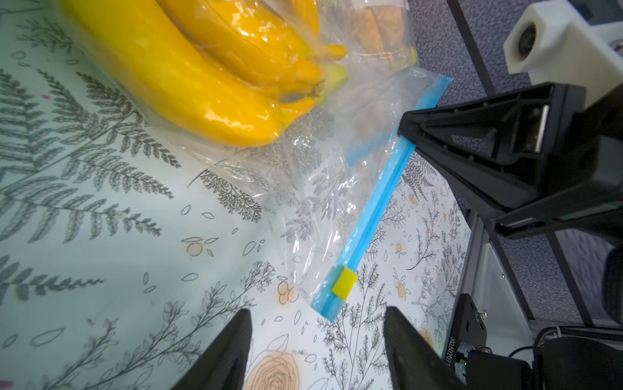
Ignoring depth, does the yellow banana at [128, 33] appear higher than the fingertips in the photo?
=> Yes.
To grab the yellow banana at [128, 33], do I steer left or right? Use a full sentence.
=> The side of the gripper that the yellow banana at [128, 33] is on is the left.
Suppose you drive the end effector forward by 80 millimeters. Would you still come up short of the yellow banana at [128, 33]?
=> No.
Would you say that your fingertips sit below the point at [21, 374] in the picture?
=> No.
